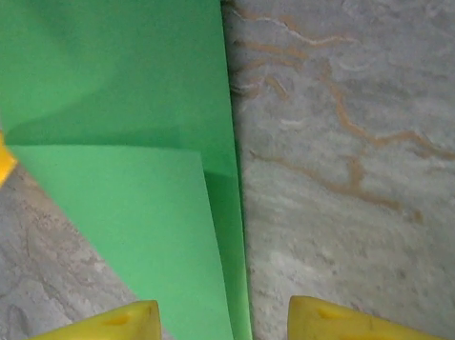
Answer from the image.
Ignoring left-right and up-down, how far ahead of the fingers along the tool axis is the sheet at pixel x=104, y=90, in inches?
2.6 in.
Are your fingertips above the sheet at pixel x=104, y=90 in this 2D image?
No.
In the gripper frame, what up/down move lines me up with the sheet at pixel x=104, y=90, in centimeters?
Up by 4.3 cm.
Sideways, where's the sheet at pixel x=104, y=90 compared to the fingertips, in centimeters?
Left by 4.3 cm.
